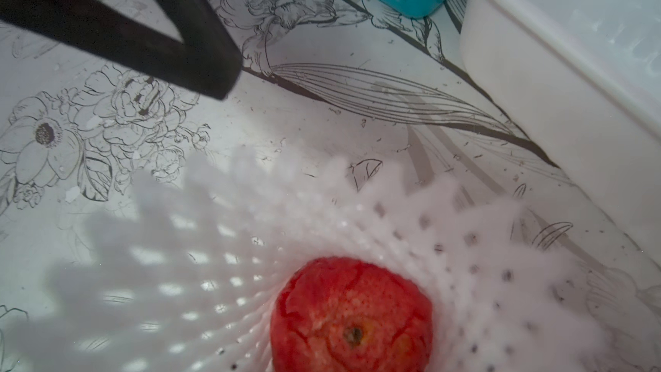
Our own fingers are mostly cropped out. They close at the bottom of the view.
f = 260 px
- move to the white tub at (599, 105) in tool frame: 98mm to the right; 77mm up; 49mm forward
